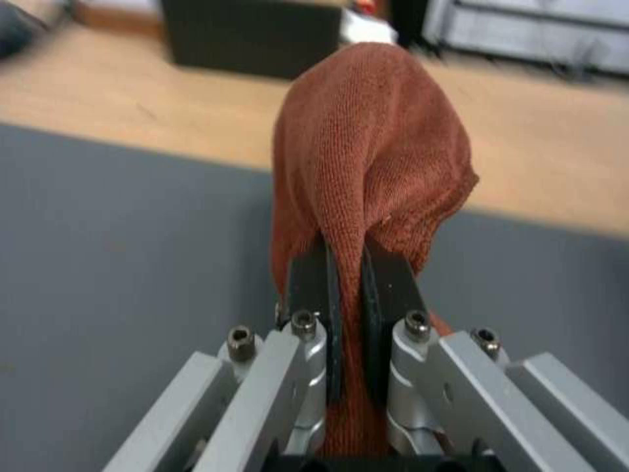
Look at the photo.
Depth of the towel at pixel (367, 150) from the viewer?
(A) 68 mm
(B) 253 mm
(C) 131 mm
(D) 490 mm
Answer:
(C)
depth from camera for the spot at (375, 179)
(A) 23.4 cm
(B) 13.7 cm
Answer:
(B)
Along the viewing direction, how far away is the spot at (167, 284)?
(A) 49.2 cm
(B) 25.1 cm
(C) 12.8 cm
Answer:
(B)
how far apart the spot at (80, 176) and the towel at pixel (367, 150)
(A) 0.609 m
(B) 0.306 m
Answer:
(B)
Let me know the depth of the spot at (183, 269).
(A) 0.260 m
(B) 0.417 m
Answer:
(A)
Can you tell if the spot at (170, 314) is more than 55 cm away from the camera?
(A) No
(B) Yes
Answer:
(A)
